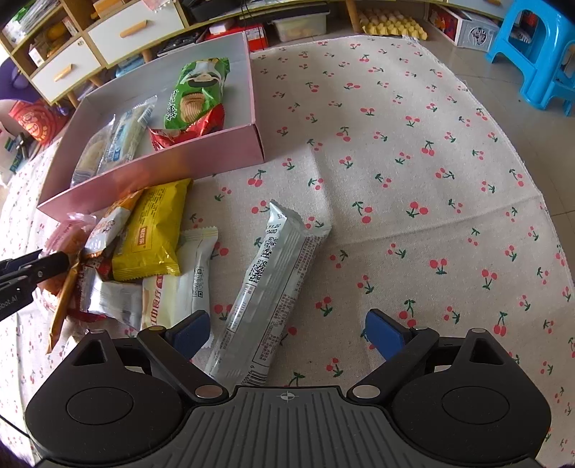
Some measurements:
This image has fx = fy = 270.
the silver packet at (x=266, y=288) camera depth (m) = 0.146
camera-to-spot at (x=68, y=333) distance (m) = 0.169
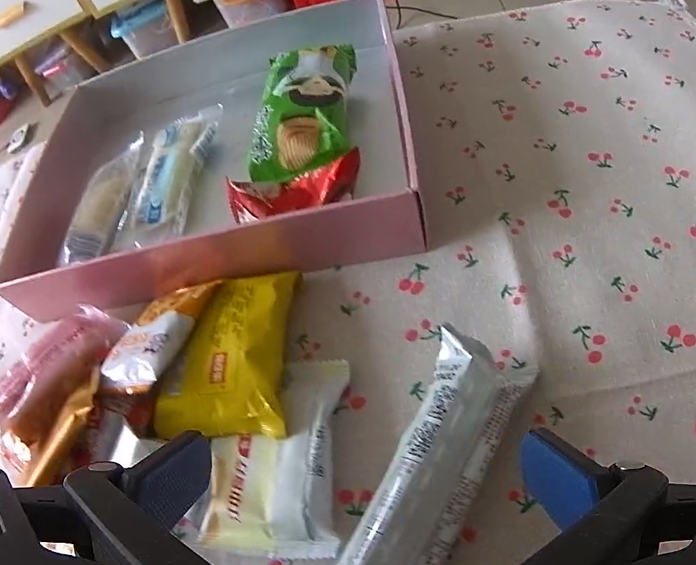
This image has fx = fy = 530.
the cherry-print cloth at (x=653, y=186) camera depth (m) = 0.245
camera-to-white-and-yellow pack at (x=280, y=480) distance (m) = 0.201
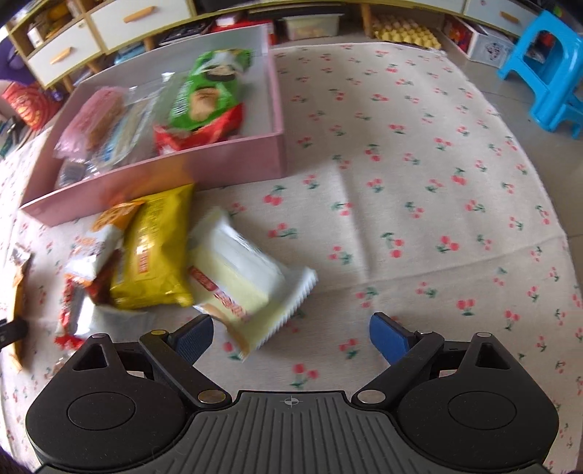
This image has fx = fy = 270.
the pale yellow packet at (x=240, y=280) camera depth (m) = 0.151
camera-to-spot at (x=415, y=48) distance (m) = 0.254
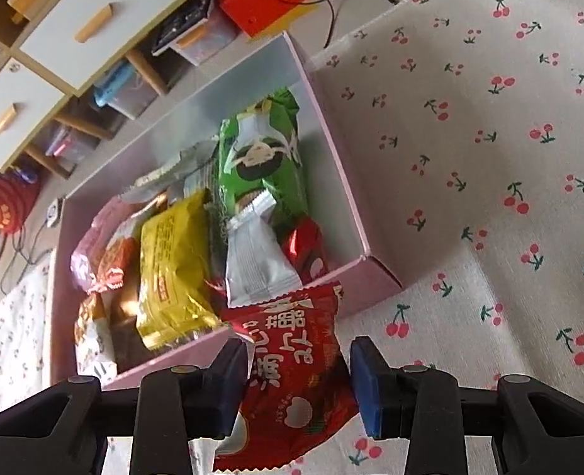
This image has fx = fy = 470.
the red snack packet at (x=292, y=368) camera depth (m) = 0.124
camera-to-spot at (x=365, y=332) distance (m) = 0.235
